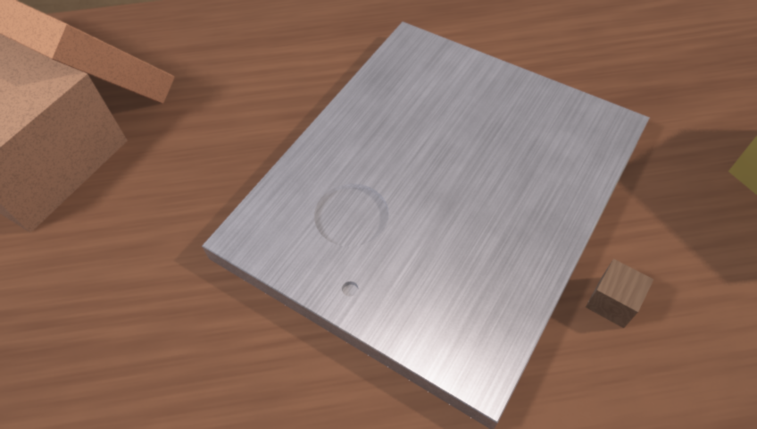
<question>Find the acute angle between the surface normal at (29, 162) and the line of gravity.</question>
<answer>~90°</answer>
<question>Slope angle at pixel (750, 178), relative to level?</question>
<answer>~90°</answer>
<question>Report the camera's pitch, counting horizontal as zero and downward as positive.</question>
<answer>~57°</answer>
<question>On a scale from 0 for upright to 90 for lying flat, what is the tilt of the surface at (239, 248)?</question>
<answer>~90°</answer>
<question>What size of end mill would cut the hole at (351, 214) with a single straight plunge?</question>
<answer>~0.04 m</answer>
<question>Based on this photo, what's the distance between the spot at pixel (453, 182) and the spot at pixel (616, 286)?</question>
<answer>~0.10 m</answer>
